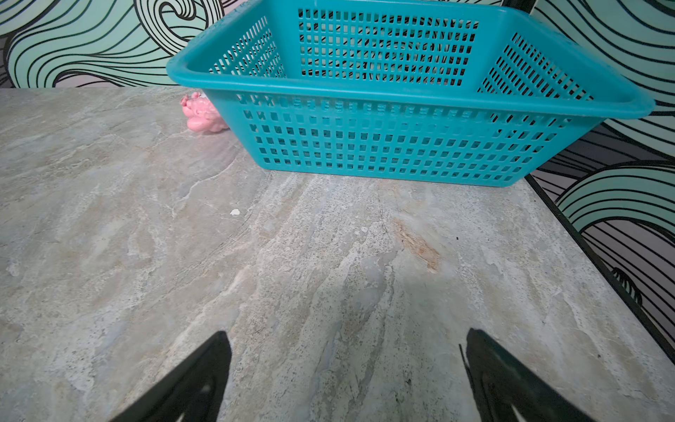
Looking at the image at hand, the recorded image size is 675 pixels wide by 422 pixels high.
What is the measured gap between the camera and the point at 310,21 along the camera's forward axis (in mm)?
338

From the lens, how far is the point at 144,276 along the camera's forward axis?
0.18 meters

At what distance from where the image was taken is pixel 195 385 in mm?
74

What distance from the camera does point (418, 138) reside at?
0.20 meters

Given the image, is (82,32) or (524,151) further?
(82,32)

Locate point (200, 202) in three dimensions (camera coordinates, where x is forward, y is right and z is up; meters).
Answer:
(0.230, -0.141, 0.005)

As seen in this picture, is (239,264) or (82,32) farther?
(82,32)

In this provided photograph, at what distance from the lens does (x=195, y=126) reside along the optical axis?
0.897 ft

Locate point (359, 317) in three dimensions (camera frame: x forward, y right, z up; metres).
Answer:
(0.171, 0.010, -0.074)

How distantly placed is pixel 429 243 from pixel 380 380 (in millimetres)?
109

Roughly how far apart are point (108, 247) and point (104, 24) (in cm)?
33.7

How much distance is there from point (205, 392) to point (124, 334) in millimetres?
128

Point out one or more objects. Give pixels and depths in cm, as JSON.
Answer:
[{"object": "basket", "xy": [402, 97], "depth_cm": 15.7}]

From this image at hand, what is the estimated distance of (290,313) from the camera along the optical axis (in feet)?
0.56

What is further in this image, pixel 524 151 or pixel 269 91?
pixel 524 151

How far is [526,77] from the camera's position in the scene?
275 millimetres

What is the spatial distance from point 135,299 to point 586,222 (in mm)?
458

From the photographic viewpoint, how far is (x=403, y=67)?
0.37 meters
